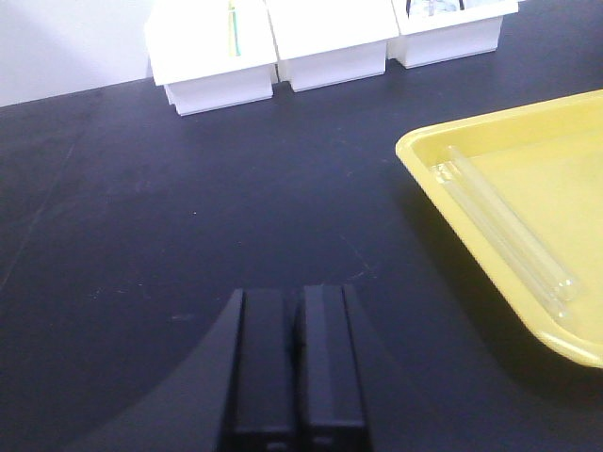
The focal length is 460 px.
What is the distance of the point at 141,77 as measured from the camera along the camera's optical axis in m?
0.80

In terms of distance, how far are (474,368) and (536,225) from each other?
14.1cm

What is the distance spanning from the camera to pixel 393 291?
311mm

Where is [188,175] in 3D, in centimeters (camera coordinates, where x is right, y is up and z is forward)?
(-10.7, 3.1, 49.1)

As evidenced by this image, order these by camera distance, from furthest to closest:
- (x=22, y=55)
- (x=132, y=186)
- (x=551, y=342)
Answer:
(x=22, y=55) > (x=132, y=186) > (x=551, y=342)

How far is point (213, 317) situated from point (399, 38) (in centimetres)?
46.3

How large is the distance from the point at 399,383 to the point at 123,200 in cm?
43.4

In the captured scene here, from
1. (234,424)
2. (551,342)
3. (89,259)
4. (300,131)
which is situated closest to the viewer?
(234,424)

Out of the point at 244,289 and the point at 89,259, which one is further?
the point at 89,259

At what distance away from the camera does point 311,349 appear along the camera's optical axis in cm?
8.9

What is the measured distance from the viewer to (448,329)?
0.28 m

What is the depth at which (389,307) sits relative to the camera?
30.1 centimetres

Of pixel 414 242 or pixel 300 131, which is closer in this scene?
pixel 414 242

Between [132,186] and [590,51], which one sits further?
[590,51]

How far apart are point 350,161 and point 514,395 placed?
0.884 ft

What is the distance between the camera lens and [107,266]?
383 mm

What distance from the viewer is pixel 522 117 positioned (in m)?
0.42

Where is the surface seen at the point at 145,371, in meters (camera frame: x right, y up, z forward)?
(-0.090, -0.104, 0.292)

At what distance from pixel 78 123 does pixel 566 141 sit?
0.60m

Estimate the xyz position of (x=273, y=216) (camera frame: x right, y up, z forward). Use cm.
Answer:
(-1.5, -1.0, 40.6)

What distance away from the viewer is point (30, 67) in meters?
0.76

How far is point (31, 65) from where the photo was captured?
761 millimetres

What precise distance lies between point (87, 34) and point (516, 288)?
0.74 meters
